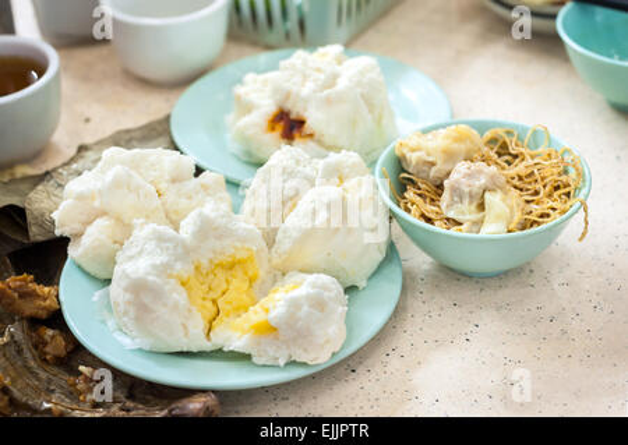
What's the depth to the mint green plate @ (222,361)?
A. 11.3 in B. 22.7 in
B.
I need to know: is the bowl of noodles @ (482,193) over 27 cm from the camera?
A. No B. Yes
B.
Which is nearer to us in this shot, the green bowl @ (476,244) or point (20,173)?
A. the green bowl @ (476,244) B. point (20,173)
A.
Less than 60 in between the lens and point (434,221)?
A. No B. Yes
B.
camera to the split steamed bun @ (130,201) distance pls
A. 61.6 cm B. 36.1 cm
A.
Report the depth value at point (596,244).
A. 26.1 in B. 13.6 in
A.
